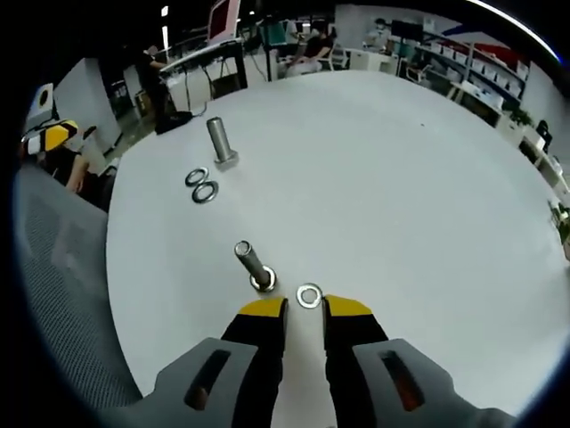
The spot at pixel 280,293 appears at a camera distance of 5.3 in.
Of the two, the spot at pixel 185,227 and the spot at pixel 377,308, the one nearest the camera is the spot at pixel 377,308.
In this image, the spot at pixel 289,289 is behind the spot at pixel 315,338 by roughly 1.0 in.
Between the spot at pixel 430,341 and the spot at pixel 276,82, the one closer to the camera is the spot at pixel 430,341.
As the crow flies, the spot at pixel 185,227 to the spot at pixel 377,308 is 7.7 in.
